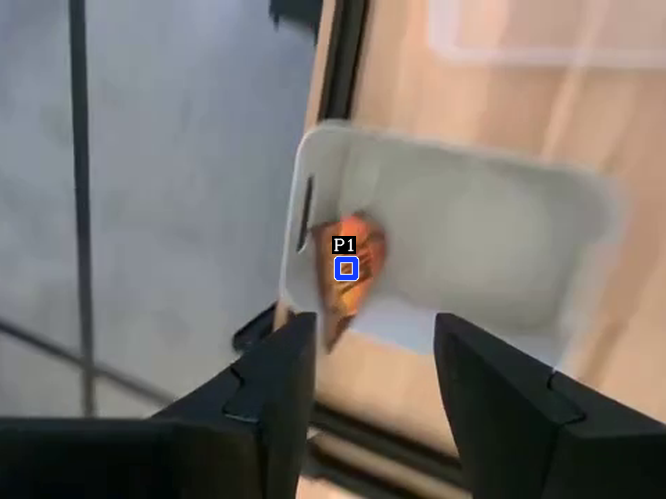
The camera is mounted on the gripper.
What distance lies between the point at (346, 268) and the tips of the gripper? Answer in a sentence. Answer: The fingertips are 19.9 centimetres from the point at (346, 268).
